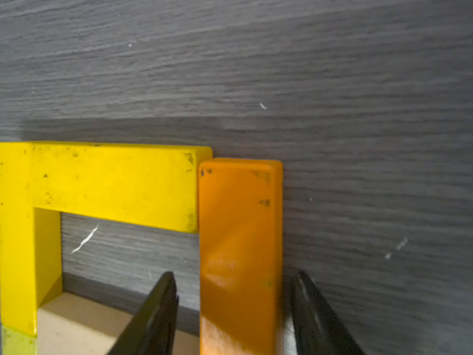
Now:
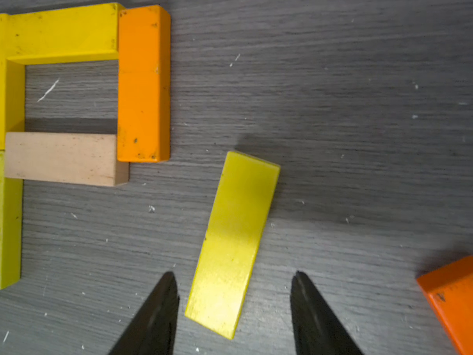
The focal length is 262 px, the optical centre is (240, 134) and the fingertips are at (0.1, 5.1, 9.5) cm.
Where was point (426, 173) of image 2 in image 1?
out of view
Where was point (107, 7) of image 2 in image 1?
[178, 156]
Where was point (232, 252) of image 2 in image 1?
out of view
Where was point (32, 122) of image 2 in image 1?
[68, 281]
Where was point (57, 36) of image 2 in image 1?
[101, 188]
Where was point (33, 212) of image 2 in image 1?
out of view
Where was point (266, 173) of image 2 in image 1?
out of view
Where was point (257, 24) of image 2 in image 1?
[444, 189]
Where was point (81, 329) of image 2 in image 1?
out of view
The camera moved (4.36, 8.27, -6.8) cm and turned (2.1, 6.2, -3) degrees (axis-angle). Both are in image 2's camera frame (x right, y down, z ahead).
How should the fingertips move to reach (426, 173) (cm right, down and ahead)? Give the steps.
Match in image 1: out of view, so can't triangulate
Depth: about 13.0 cm
Right of the camera: about 9.3 cm
Down from the camera: about 1.8 cm
Offset = (right, down, depth) - fingertips = (9.3, 1.8, 13.0) - (0.1, 5.1, 9.5) = (9.2, -3.3, 3.5) cm
Between the fingers? no
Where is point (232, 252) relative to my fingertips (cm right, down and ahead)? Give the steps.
Match in image 1: out of view, so can't triangulate
Depth: about 13.8 cm
Right of the camera: about -0.4 cm
Down from the camera: about 5.8 cm
Offset = (right, down, depth) - fingertips = (-0.4, 5.8, 13.8) - (0.1, 5.1, 9.5) = (-0.5, 0.7, 4.3) cm
Between the fingers? no
